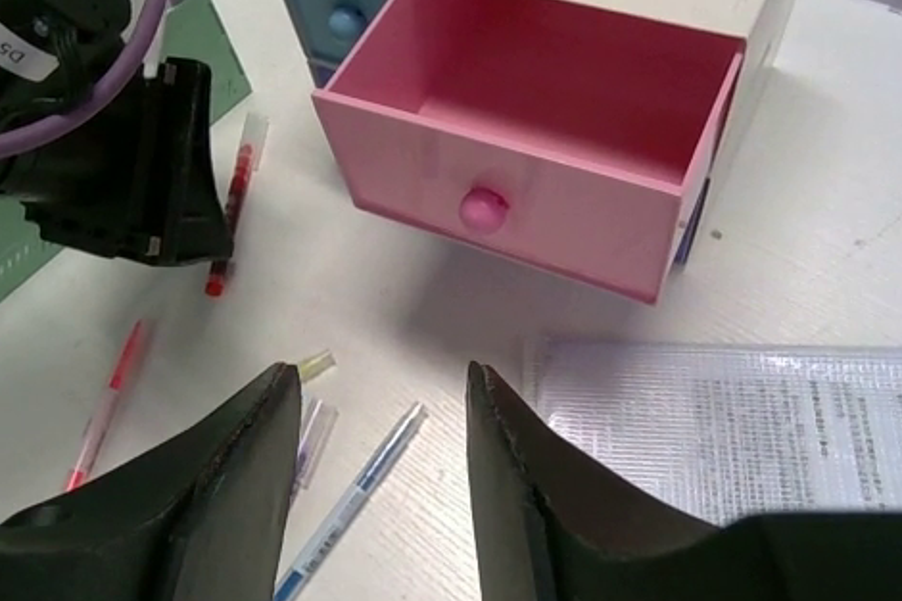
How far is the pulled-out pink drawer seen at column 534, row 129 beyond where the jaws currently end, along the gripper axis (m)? The forward distance from the fingertips along the gripper's pointing direction to the pulled-out pink drawer seen at column 534, row 129 is 0.211 m.
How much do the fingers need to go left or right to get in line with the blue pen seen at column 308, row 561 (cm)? The left-right offset of the blue pen seen at column 308, row 561 with respect to the end effector is 4.4 cm left.
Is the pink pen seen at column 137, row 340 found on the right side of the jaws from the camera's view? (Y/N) N
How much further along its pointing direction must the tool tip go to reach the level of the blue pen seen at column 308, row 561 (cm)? Along where the gripper points, the separation between its tips and the blue pen seen at column 308, row 561 is 4.6 cm.
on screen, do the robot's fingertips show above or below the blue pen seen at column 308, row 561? The robot's fingertips appear above the blue pen seen at column 308, row 561 in the image.
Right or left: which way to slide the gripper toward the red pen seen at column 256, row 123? With respect to the fingers, the red pen seen at column 256, row 123 is located on the left.
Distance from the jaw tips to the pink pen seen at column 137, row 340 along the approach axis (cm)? The remaining forward travel before the fingers are even with the pink pen seen at column 137, row 340 is 17.7 cm.
